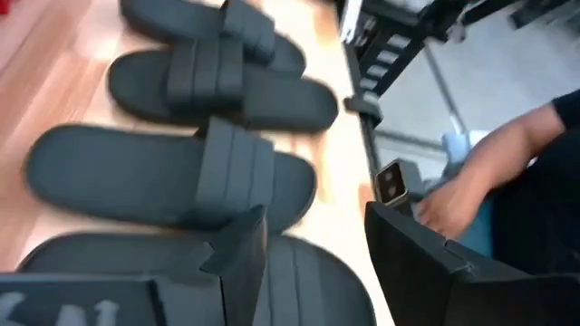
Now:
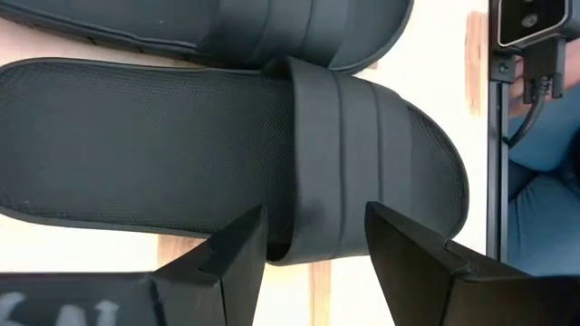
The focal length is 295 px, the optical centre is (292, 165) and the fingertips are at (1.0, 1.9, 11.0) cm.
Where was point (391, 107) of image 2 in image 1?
[303, 250]
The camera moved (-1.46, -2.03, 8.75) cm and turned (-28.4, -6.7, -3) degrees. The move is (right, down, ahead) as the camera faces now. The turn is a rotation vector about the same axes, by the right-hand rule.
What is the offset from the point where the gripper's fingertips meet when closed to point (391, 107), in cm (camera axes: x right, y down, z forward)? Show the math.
In image 1: (303, 250)
Lens distortion: small
Corrected for the turn = (303, 250) rotated by (28.4, 6.7, 3) degrees = (338, 102)
Disparity in x = 338 - 391 = -53 px
Pixels from centre = 338 - 292 = 46 px
Depth = (focal length * move right - pixels from centre * move ahead) / disparity = (295 * (-1.46) - 46 * 8.75) / (-53) = (-430.7 - 402.5) / (-53) = -833.2 / (-53) = 15.7 cm
Right of the camera = (x - centre x) * depth / focal length = (391 - 292) * 15.7 / 295 = 5.3 cm
Down from the camera = (y - centre y) * depth / focal length = (107 - 165) * 15.7 / 295 = -3.1 cm
From the fingertips = (right, down, depth) - fingertips = (5.3, -3.1, 15.7) - (1.0, 1.9, 11.0) = (4.3, -5.0, 4.7) cm
Between the fingers? no
